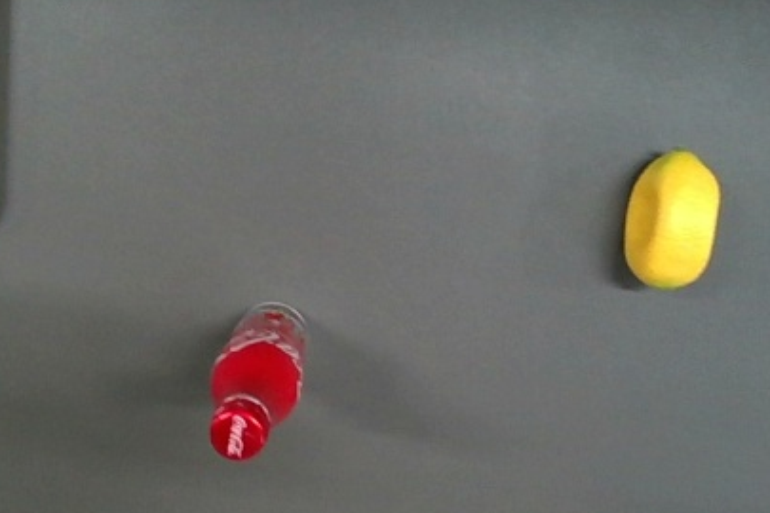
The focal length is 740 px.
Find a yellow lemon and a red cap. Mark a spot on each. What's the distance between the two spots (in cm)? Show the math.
Yellow lemon: at (673, 198), depth ~ 44.7 cm
Red cap: at (242, 420), depth ~ 34.9 cm
Difference across the image ~ 28.8 cm
Depth difference = 44.7 - 34.9 = 9.8 cm
Straight-line distance = sqrt(difference across the image**2 + depth difference**2) = sqrt(28.8**2 + 9.8**2) = 30.4 cm
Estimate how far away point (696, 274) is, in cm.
46.0
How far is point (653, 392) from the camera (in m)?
0.527
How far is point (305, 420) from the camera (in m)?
0.549
